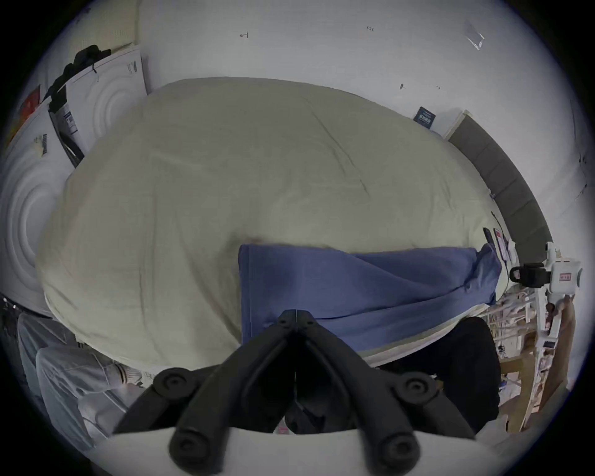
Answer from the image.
Length of the straight line joining the spot at (389, 276) and the spot at (380, 247), in metres? 0.062
Tell me how far into the scene the spot at (193, 145) sits, measured from the camera. [metres] 0.301
Can you see whether the spot at (165, 159) or the spot at (440, 168) is farther from the camera? spot at (440, 168)
Which sits in front relative to the camera, the spot at (154, 242) or the spot at (380, 247)? spot at (154, 242)
